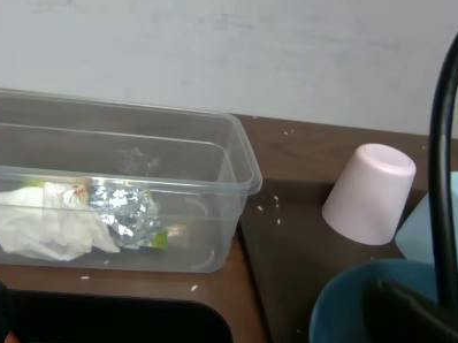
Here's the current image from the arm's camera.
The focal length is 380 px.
how wide is the foil, more than 2 centimetres? Reply YES or NO.
YES

camera to the foil distance pls
No need to be exact. Spell it out.
twenty-seven centimetres

